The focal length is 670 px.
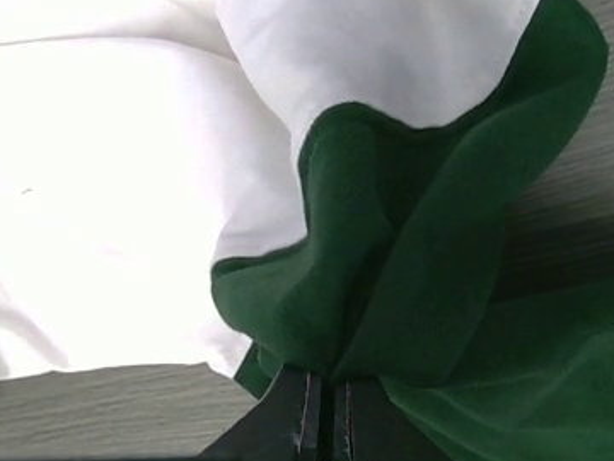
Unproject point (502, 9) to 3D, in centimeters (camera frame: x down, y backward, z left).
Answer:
(-6.8, -20.9, -6.1)

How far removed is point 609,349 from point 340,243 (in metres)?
0.110

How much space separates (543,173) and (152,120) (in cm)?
14.6

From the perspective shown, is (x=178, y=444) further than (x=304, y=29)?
Yes

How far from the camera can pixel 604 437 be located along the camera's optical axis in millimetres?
221

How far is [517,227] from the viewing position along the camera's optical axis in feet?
0.763

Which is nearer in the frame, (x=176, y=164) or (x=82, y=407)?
(x=176, y=164)

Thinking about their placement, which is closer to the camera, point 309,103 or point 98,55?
point 309,103

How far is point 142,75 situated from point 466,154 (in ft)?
0.423

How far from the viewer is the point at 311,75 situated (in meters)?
0.217

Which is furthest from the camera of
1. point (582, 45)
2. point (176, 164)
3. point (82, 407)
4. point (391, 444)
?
point (82, 407)

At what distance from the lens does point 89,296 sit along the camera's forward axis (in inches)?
12.04

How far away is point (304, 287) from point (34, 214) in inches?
7.71

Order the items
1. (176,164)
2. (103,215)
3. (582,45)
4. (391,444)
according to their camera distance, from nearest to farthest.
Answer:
(391,444), (582,45), (176,164), (103,215)

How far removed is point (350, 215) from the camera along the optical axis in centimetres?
17.0

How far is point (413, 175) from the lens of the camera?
205 mm

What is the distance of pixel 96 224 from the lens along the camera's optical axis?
295 mm

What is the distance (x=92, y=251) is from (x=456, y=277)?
17.6 centimetres

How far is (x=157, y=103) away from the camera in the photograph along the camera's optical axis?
0.852ft

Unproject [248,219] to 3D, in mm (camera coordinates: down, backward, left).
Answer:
(-4, -242, 21)

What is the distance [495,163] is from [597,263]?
0.056m

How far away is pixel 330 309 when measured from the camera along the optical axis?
0.480 feet

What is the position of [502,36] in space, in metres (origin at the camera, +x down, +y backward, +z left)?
(-0.061, -0.211, -0.062)
